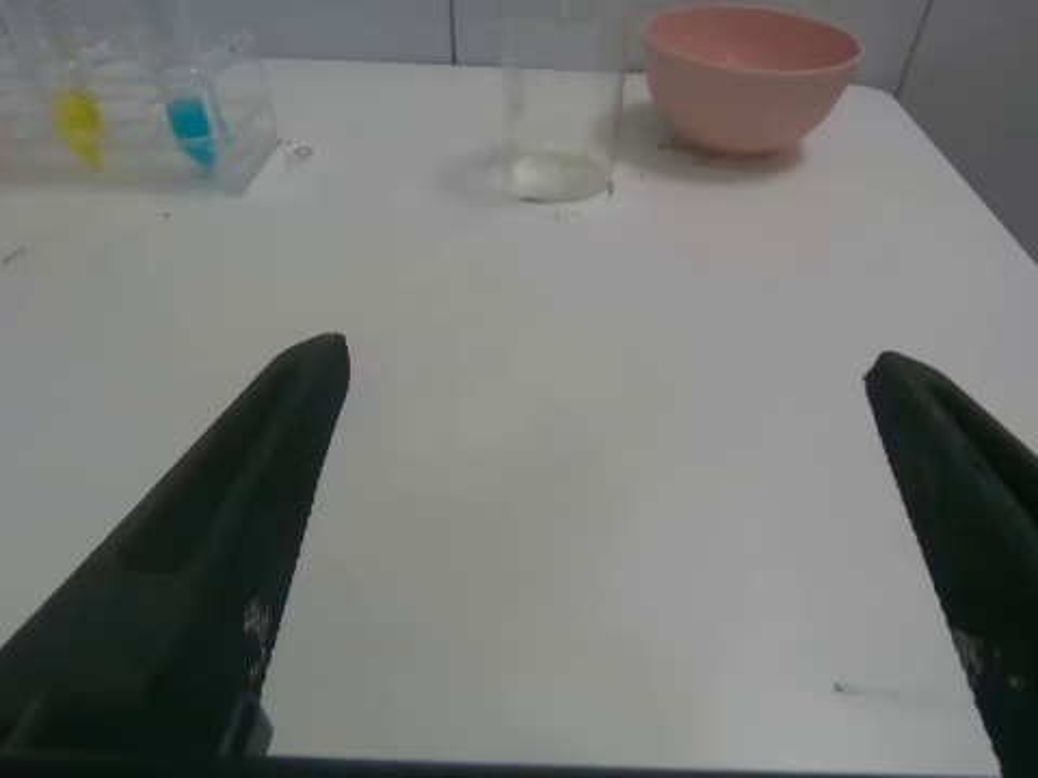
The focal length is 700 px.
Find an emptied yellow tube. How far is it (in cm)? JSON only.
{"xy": [74, 104], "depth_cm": 43.0}
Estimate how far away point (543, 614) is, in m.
0.24
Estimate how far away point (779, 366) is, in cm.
33.6
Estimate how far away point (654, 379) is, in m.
0.33
